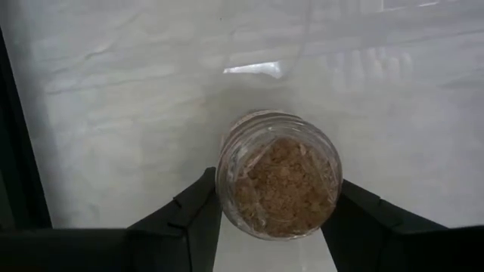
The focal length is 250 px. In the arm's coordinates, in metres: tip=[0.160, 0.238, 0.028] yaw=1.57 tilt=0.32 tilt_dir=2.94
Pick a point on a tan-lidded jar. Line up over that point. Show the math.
Tan-lidded jar: at (279, 175)
Where the gripper would land: (266, 180)
Gap right in the image: about -0.001 m
Gap up in the image: about 0.009 m
Image right, in the arm's axes = (cos(yaw), sin(yaw)) = (cos(1.57), sin(1.57)) = (0.001, 1.000)
Image up, in the arm's axes = (-sin(yaw), cos(yaw)) = (-1.000, 0.001)
Move = gap right * image right + gap up * image up = -0.001 * (0.001, 1.000) + 0.009 * (-1.000, 0.001) = (-0.009, -0.001) m
New position = tip + move = (0.160, 0.238) + (-0.009, -0.001) = (0.151, 0.237) m
Distance to move = sqrt((-0.009)^2 + (-0.001)^2) = 0.009 m
Lined up to begin with (within 0.02 m)? 0.009 < 0.02, so yes
